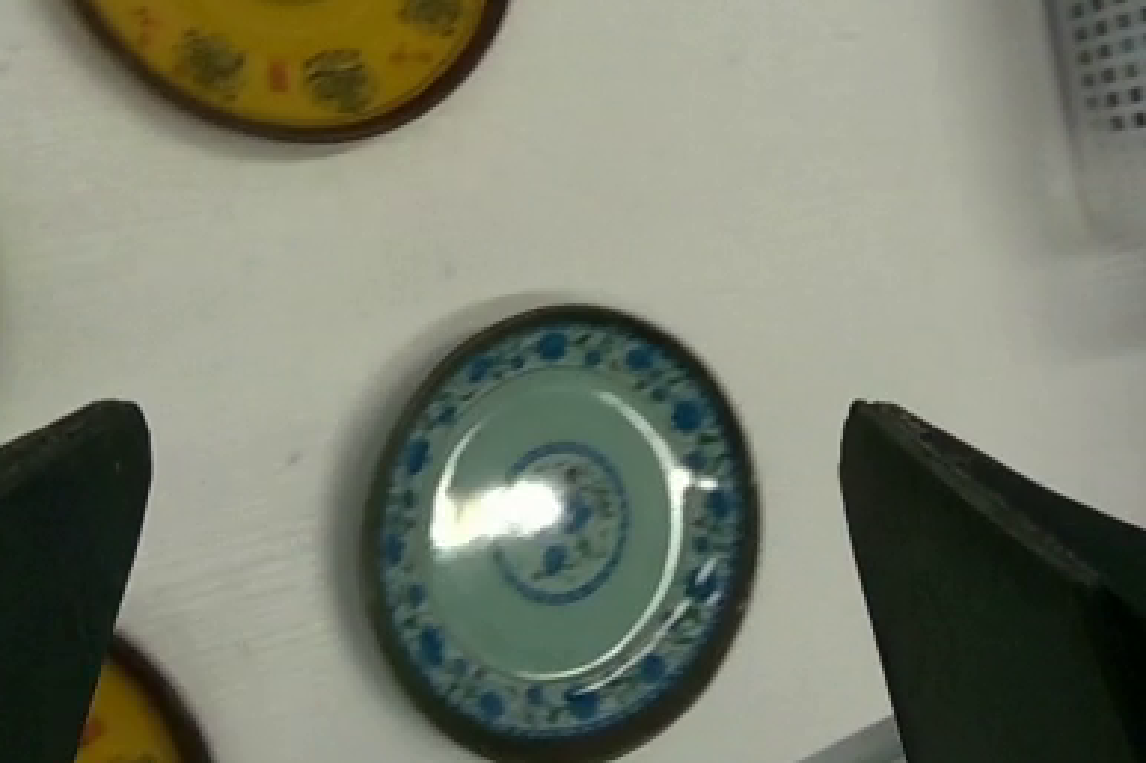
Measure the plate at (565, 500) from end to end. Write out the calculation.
Real size ≈ 14.7 cm
Edge pixels: (517, 761), (606, 313)
Size in pixels = √((606 - 517)² + (761 - 313)²) = 457 px
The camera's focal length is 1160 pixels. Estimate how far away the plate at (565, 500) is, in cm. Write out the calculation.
Depth = focal length × real size / size in pixels = 1160 × 14.7 / 457 = 37.3 cm
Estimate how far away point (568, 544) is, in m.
0.391
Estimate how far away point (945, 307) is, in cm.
48.7
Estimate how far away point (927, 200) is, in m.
0.485
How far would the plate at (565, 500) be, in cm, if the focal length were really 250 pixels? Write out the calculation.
Depth = focal length × real size / size in pixels = 250 × 14.7 / 457 = 8.0 cm
